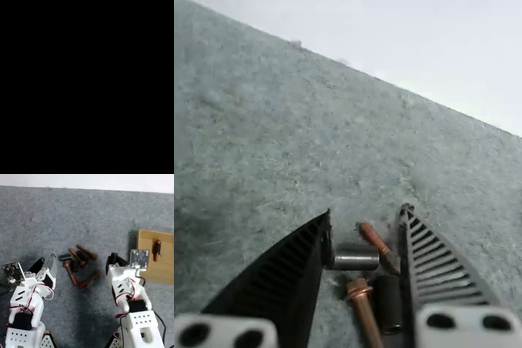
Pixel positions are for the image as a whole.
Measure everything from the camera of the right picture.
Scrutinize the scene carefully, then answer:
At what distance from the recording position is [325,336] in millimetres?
192

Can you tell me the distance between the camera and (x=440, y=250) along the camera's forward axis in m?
0.103

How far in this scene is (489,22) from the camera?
39.5 cm

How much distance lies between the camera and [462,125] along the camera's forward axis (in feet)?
1.479

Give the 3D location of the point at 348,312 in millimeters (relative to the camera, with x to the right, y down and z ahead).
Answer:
(0, 87, 208)

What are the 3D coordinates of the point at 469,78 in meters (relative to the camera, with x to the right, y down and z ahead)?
(0.165, -0.129, 0.444)

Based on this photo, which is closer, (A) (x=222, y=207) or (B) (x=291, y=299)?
(B) (x=291, y=299)

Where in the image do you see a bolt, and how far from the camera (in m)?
[362,305], 0.205 m

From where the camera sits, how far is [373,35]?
410 millimetres

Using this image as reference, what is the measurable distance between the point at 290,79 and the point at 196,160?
15.9 centimetres

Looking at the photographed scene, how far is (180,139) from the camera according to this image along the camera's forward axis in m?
0.248

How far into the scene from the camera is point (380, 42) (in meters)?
0.415

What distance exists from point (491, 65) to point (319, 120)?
256 millimetres

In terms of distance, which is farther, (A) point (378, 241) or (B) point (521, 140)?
(B) point (521, 140)

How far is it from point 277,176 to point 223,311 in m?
0.186

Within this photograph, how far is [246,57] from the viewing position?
35.3 cm

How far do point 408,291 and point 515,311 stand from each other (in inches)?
8.68

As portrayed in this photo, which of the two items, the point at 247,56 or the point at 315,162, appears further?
the point at 247,56
